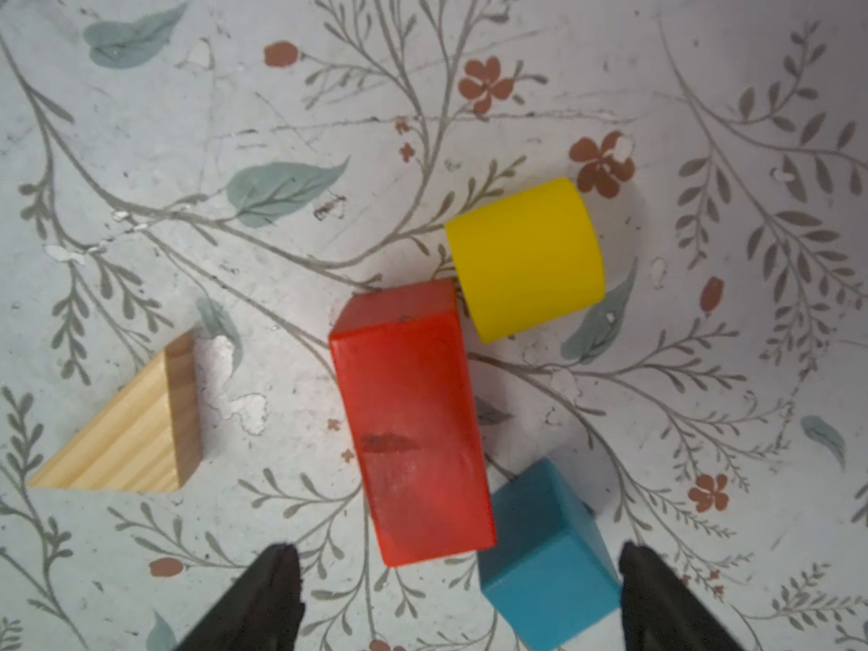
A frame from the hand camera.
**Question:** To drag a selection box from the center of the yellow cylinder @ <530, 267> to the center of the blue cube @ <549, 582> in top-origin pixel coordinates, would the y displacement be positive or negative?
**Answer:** Positive

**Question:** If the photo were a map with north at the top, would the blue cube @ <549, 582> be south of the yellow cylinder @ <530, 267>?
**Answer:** Yes

